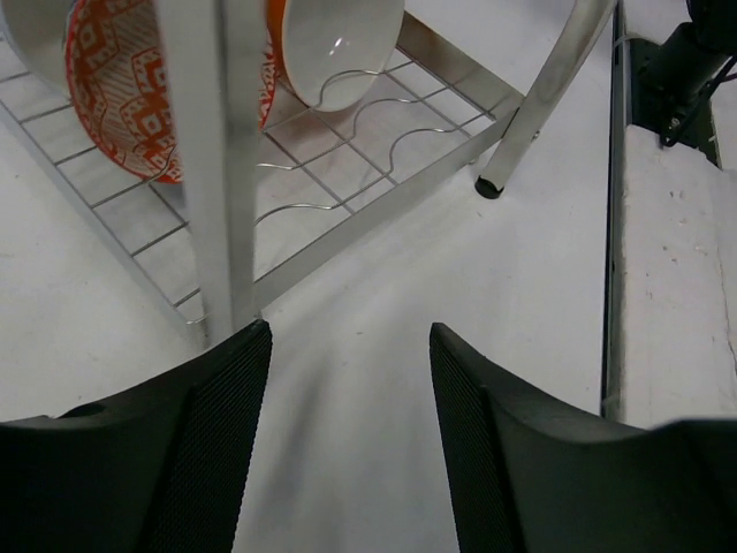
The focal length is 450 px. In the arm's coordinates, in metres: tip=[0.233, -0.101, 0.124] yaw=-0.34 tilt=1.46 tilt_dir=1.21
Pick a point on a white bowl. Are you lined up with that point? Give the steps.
White bowl: at (31, 23)
Spot straight below the gripper: (314, 427)
Error right in the picture ≈ -0.176 m
Error up in the picture ≈ 0.180 m
Picture right, in the arm's axes = (cos(yaw), sin(yaw)) = (cos(-0.34), sin(-0.34)) = (0.943, -0.333)
Picture up, in the arm's axes = (-sin(yaw), cos(yaw)) = (0.333, 0.943)
Move = error right × picture right + error up × picture up = -0.176 × (0.943, -0.333) + 0.180 × (0.333, 0.943) = (-0.106, 0.228) m
Goal = tip + move = (0.233, -0.101) + (-0.106, 0.228) = (0.127, 0.127) m
Distance to move = √((-0.106)² + 0.228²) = 0.251 m
Lined up (within 0.02 m)? 0.251 ≥ 0.02, so no
